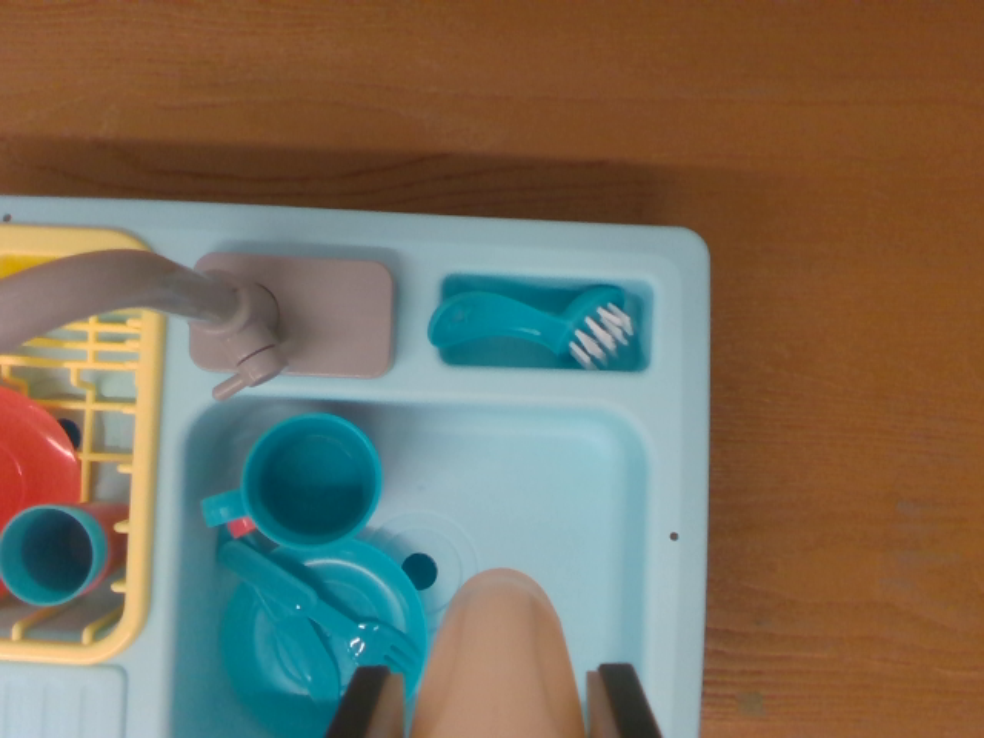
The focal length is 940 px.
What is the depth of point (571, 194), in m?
0.506
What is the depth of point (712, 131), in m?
0.506
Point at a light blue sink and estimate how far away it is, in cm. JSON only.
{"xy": [677, 460], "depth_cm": 40.3}
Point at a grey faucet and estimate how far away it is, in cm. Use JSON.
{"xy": [154, 292], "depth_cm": 28.2}
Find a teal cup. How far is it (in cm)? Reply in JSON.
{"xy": [312, 480], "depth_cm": 44.2}
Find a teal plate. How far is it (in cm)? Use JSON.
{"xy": [262, 646], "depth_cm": 45.5}
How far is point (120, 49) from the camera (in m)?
0.510
